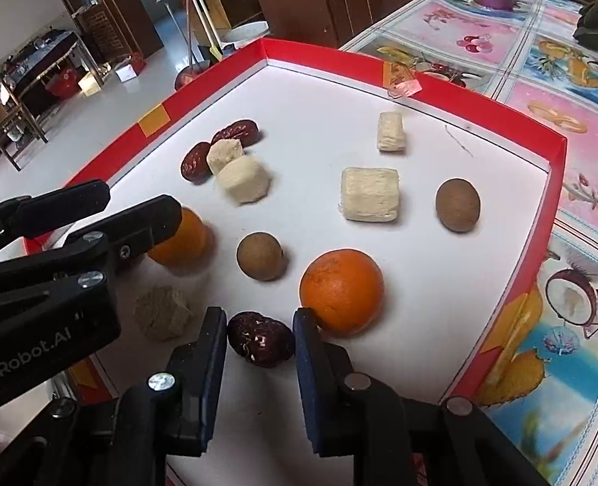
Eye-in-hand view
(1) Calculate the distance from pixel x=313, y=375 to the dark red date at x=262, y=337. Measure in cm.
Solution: ~3.5 cm
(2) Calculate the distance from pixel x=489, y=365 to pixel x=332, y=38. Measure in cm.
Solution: ~153.7 cm
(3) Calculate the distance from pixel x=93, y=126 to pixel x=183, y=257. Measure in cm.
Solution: ~270.0 cm
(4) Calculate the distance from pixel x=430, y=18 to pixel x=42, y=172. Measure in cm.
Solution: ~272.9 cm
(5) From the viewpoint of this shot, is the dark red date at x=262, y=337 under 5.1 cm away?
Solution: no
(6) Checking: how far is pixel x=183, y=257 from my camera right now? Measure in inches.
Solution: ~6.4 in
